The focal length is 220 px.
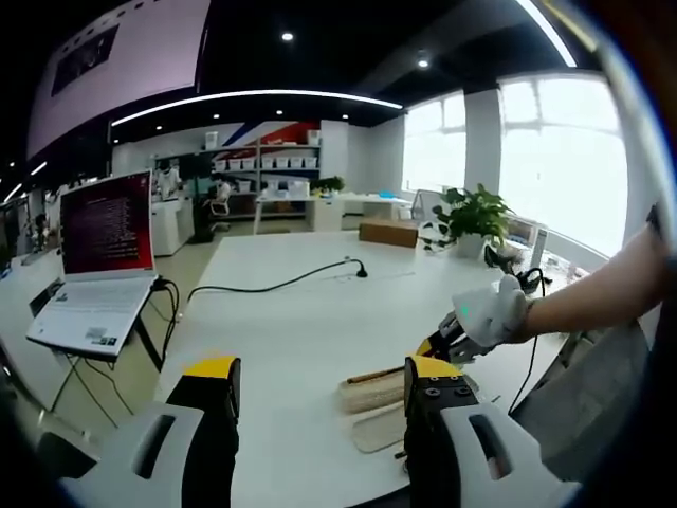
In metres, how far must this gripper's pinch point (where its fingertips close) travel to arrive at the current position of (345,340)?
0.326

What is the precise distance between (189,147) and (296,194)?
12.131 ft

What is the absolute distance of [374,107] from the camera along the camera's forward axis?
14.551 ft

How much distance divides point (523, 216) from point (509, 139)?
1.036 metres

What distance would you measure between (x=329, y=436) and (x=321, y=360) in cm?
15.5

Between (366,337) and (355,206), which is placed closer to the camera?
(366,337)

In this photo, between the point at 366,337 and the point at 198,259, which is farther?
the point at 198,259

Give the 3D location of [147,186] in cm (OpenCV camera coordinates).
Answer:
(-43.7, -16.5, 36.9)

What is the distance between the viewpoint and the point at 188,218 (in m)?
3.987

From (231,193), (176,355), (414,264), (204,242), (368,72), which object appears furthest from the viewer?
(231,193)

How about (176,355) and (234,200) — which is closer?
(176,355)

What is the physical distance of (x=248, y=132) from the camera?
4690 mm

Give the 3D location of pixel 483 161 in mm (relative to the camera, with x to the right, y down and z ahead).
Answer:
(2083, -1332, 2386)

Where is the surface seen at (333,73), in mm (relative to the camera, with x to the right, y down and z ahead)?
(-4, -3265, 2992)

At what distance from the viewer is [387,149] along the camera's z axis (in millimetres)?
4985

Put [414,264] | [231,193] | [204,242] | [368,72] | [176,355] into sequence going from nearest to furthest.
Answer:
[176,355] < [414,264] < [368,72] < [204,242] < [231,193]

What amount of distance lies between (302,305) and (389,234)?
0.619m

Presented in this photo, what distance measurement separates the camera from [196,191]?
13.965 ft

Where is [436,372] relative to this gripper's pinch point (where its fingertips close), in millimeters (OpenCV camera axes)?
(52, 4, -35)

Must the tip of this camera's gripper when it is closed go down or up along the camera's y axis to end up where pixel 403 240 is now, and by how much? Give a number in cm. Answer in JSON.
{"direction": "up", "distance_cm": 12.7}

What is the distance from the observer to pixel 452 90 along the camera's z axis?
2667 millimetres

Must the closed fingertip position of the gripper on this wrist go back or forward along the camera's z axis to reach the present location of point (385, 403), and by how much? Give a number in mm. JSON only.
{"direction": "forward", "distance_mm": 156}

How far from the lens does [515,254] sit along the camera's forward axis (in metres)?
0.836

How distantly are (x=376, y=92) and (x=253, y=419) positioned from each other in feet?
16.188

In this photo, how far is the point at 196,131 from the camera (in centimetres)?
422.3

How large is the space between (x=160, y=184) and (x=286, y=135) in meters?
3.344

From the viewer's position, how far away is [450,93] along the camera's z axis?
278.1 centimetres
